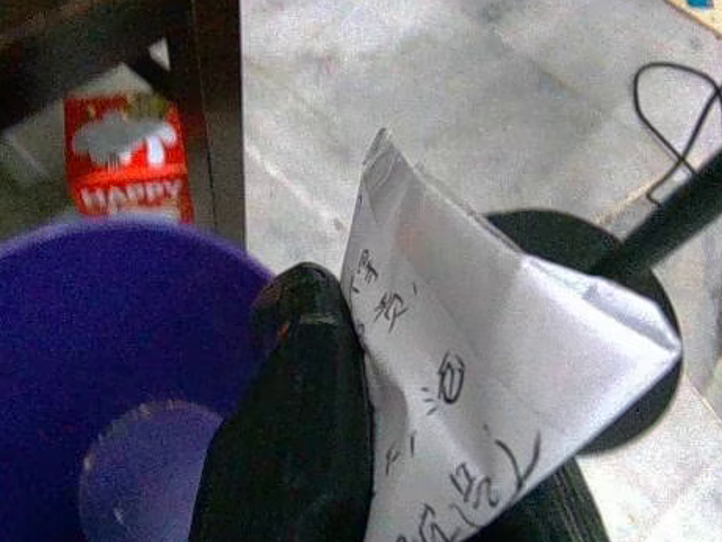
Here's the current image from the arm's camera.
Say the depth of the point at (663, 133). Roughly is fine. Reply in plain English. The z-distance from the camera to the point at (663, 133) is 0.89 meters.
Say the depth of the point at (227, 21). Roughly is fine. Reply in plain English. The z-distance from the camera to the point at (227, 21) is 0.40 meters.
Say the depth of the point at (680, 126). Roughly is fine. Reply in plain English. The z-distance from the camera to the point at (680, 126) is 0.90 meters.
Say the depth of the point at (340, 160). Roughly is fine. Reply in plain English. The z-distance from the camera to the point at (340, 160) is 0.80 meters.
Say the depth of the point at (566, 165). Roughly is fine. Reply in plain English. The z-distance from the camera to the point at (566, 165) is 0.85 meters.
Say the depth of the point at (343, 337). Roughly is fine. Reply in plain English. The z-distance from the camera to the point at (343, 337) is 0.07 meters.
